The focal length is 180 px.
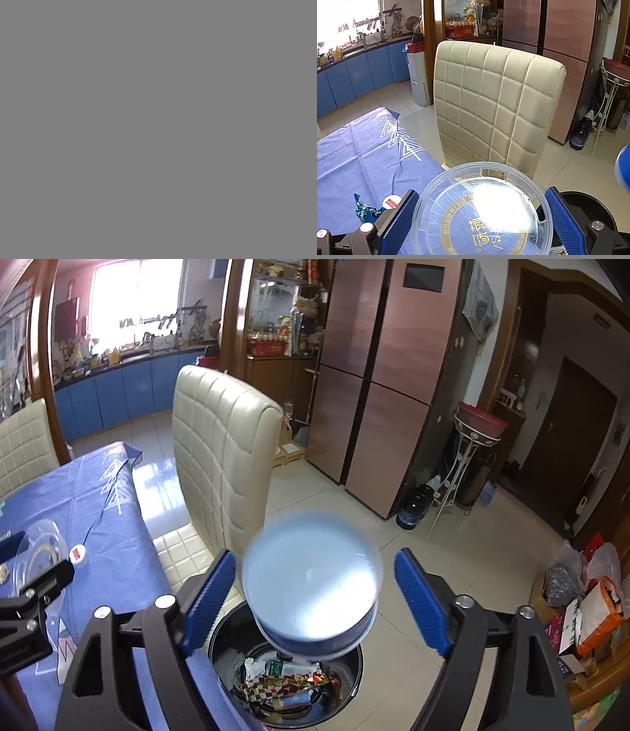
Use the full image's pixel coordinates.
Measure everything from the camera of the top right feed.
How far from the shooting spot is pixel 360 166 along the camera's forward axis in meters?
0.349

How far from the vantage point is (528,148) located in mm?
366

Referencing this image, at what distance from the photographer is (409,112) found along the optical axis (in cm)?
210.2

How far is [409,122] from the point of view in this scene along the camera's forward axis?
1.925 meters

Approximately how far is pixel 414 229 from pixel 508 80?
33.4 centimetres

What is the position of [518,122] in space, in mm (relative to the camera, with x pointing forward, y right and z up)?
(369, 95, 11)

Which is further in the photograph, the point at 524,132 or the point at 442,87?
the point at 442,87

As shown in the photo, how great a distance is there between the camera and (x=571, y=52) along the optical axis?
3.580 ft

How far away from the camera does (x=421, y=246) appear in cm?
9.3

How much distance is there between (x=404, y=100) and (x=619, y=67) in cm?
252.5

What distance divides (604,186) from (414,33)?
12.239 feet

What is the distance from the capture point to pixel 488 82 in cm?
41.2

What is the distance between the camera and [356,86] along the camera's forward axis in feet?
8.014

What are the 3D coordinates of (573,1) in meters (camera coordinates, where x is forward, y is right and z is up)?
(0.870, 0.681, 0.903)

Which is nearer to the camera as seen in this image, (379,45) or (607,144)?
(607,144)

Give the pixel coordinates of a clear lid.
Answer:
[482, 229]

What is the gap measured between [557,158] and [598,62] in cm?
97.0

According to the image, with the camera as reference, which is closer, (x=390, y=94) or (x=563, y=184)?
(x=563, y=184)
